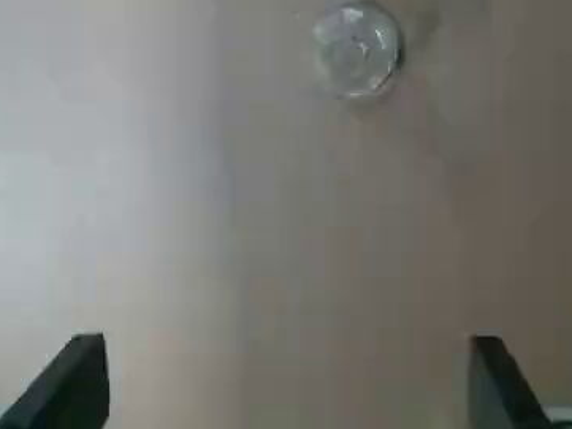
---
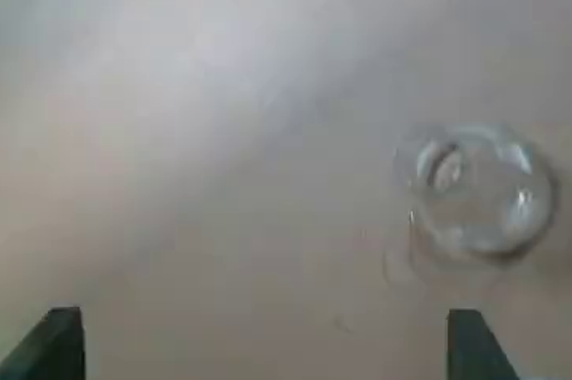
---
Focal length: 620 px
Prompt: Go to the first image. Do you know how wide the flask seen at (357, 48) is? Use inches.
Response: Looks like 3.3 in.

